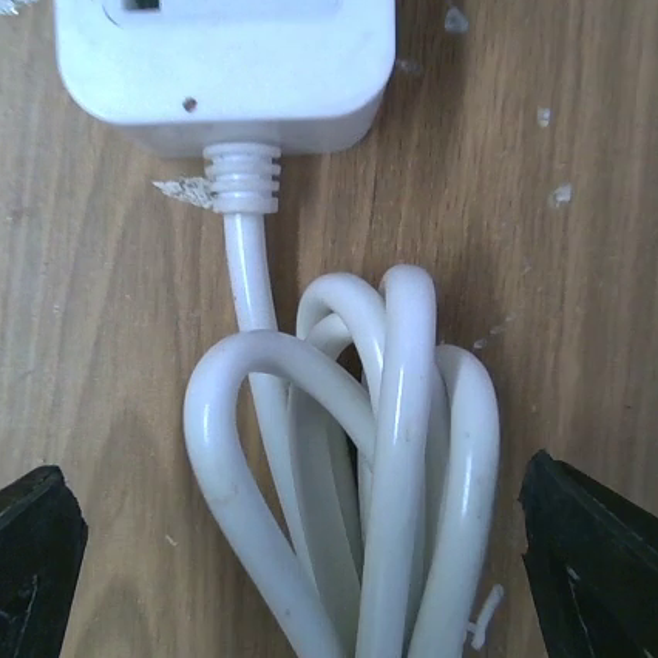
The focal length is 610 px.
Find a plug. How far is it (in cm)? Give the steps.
Position in the image: (209, 31)
Edge pixels: (56, 36), (394, 36)
Size in pixels = 394 - 56 = 338 px
Real size ≈ 4.8 cm
Distance = focal length * real size / size in pixels = 610 * 4.8 / 338 = 8.7 cm
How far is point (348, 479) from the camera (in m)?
0.114
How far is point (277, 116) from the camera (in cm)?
8.6
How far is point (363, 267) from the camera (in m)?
0.118
